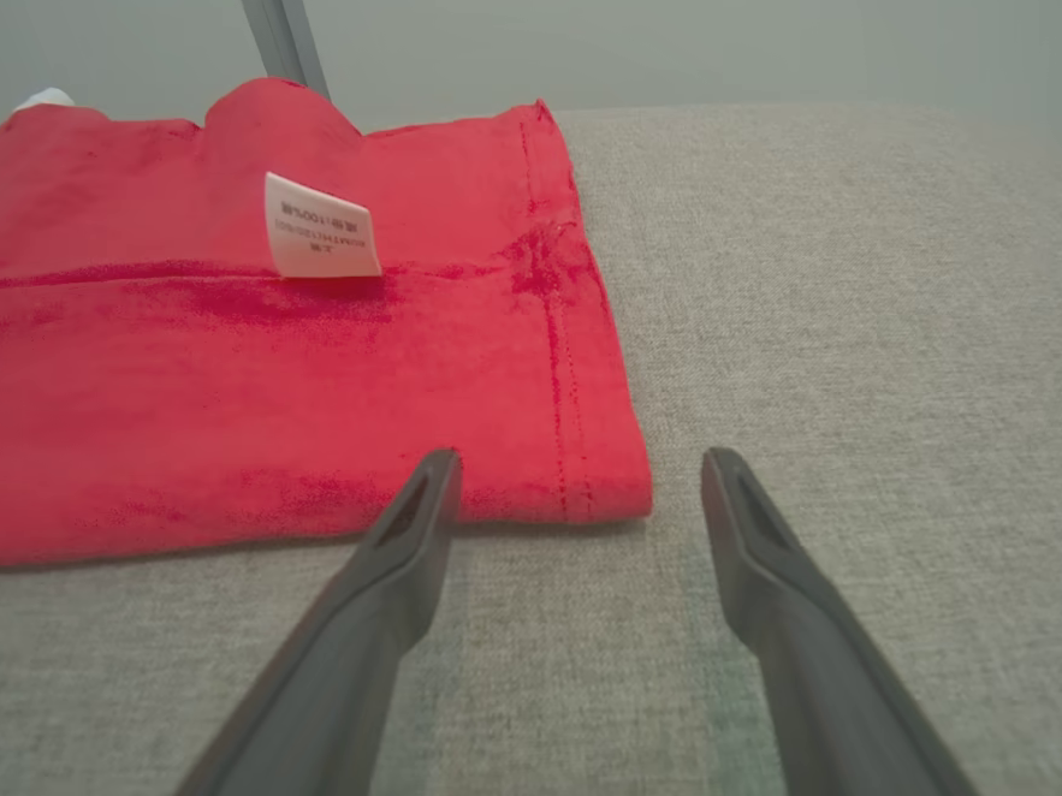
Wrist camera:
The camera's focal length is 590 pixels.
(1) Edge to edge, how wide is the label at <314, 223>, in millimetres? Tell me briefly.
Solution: About 24 mm.
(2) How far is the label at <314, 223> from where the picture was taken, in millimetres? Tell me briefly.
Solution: The depth is 143 mm.
